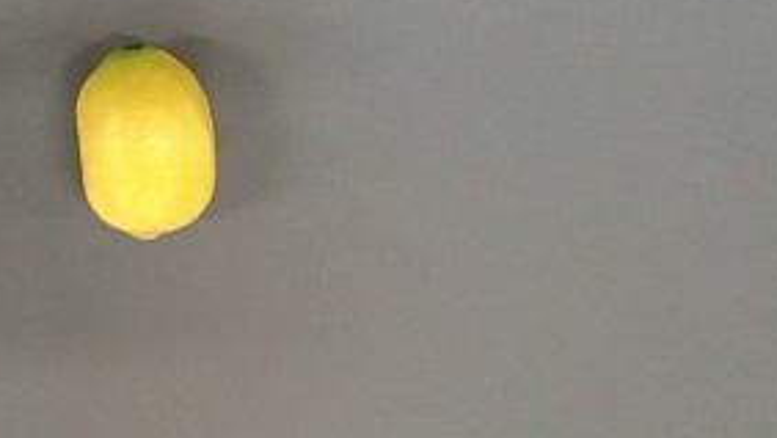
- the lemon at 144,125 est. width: 0.057 meters
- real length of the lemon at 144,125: 0.086 meters
